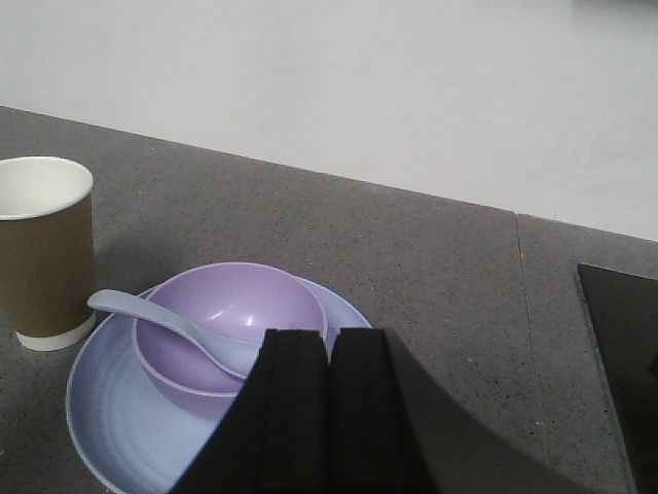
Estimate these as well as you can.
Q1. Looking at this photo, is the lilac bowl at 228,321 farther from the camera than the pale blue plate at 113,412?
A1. Yes.

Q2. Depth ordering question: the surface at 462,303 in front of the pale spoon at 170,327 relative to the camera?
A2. No.

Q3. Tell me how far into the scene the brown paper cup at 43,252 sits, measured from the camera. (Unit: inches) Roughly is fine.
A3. 14 in.

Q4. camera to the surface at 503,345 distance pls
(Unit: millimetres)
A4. 455 mm.

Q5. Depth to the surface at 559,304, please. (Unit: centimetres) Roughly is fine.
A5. 52 cm.

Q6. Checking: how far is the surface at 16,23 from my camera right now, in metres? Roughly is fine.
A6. 0.72 m.

